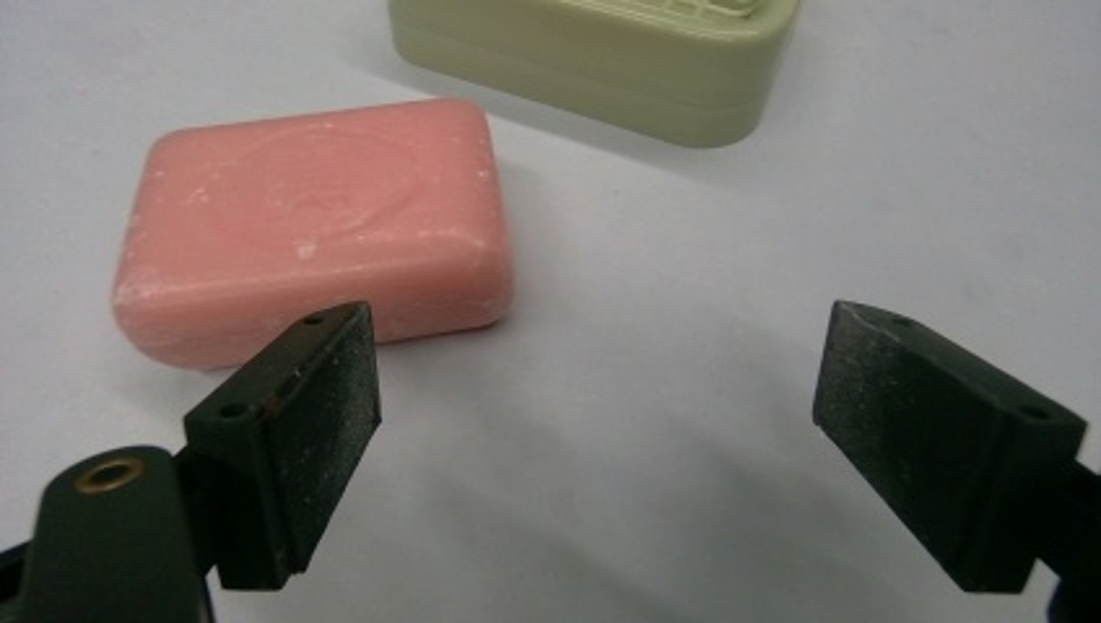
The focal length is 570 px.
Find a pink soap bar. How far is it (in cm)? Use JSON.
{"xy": [307, 214], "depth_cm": 11.1}
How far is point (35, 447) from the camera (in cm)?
11.7
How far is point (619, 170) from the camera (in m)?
0.158
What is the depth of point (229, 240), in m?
0.108
